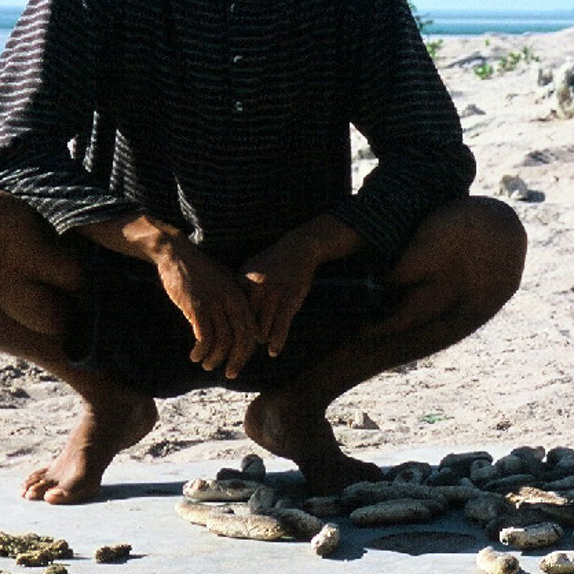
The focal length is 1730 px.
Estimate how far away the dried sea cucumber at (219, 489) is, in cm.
377.0
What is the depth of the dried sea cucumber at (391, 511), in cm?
364.1
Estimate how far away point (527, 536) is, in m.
3.533
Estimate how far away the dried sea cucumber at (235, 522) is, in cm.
357.6
